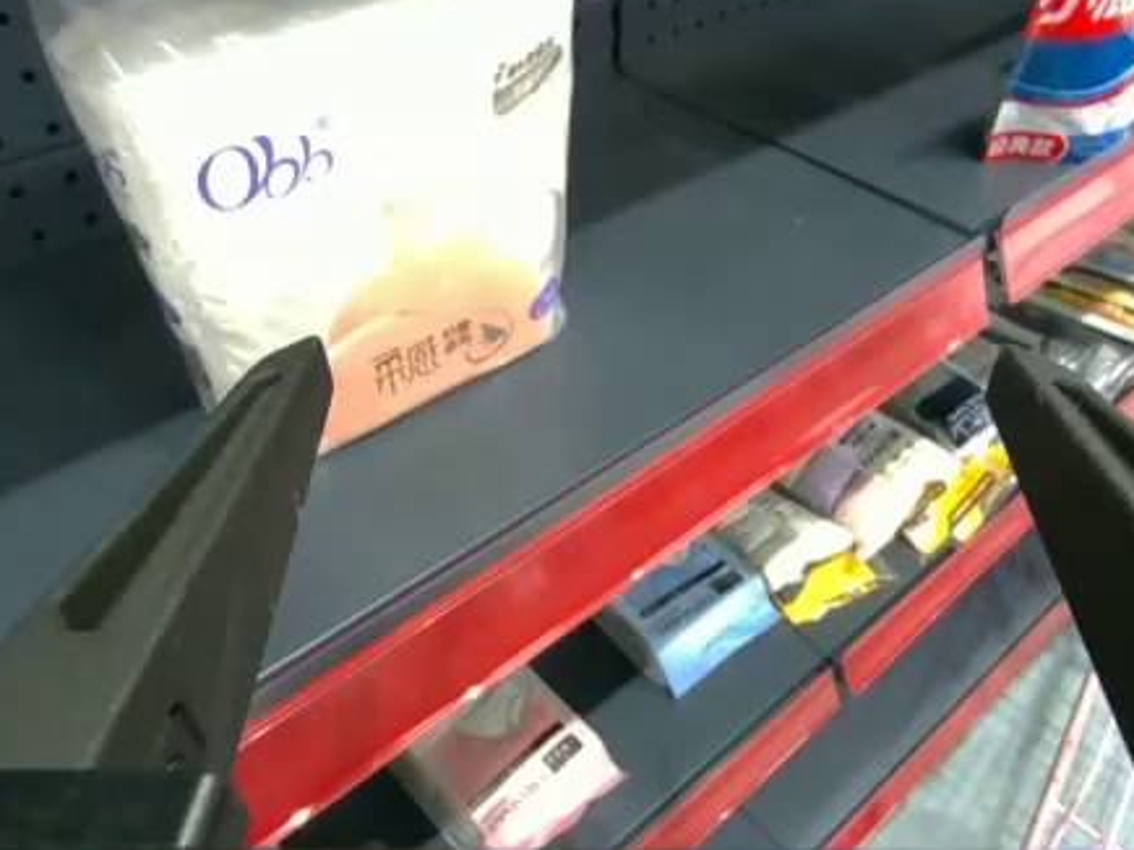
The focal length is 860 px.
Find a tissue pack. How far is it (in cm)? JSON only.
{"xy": [332, 175], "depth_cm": 27.3}
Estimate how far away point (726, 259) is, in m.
0.441
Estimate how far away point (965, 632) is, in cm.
118.8
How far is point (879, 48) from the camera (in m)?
0.656
